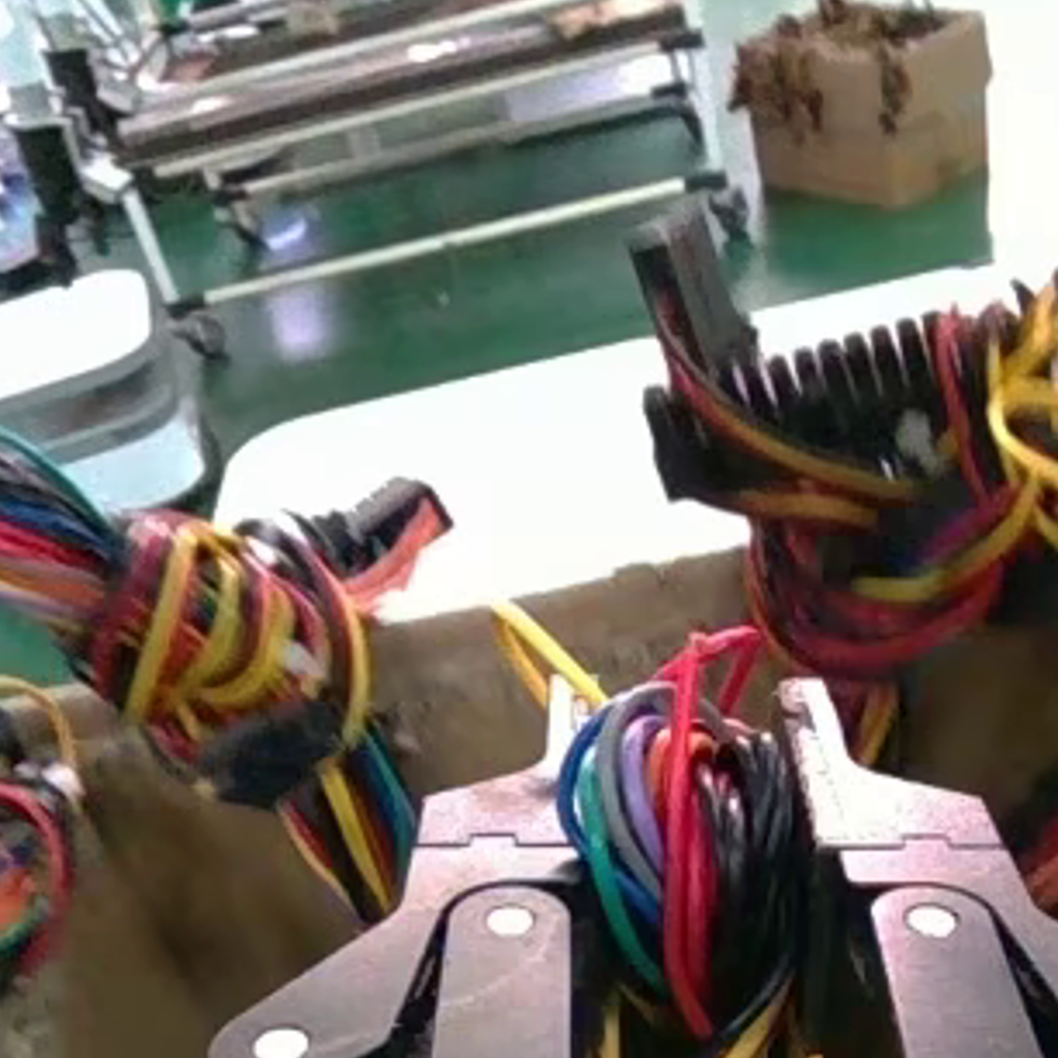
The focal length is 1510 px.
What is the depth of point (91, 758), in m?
0.26
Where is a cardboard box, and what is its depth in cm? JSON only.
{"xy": [862, 77], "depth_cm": 277.0}
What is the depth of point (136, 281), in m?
2.48
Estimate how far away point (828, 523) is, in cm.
24.3
